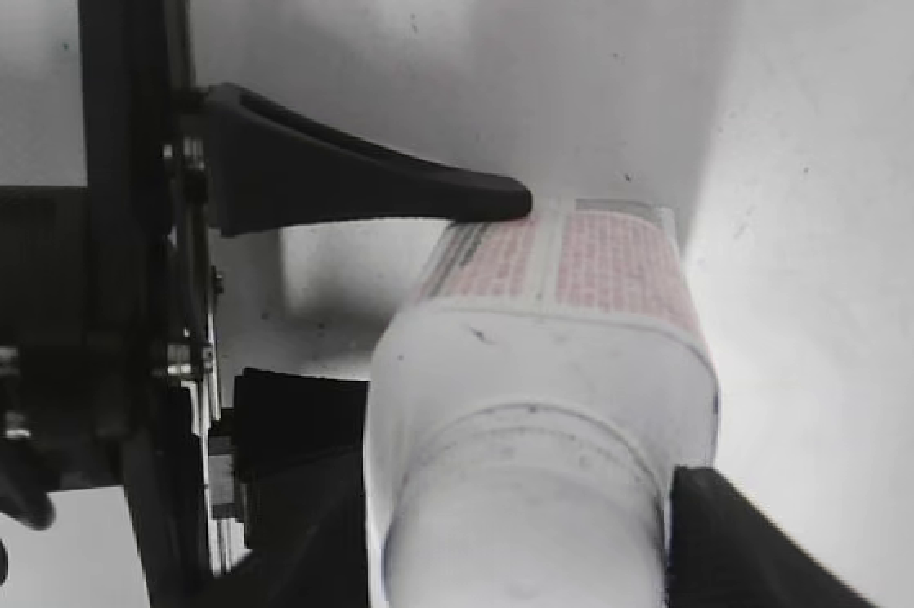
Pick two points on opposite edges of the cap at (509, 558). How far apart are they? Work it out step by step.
Actual size ≈ 3.7 cm
Endpoints: (385, 558), (663, 558)
Size in pixels = 663 - 385 = 278 px
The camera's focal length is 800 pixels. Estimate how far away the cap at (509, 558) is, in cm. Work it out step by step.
Depth = focal length * actual size / size in pixels = 800 * 3.7 / 278 = 10.6 cm
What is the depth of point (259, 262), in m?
0.23
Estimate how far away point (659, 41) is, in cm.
18.9
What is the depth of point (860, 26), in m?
0.18
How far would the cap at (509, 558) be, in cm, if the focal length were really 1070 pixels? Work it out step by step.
Depth = focal length * actual size / size in pixels = 1070 * 3.7 / 278 = 14.2 cm
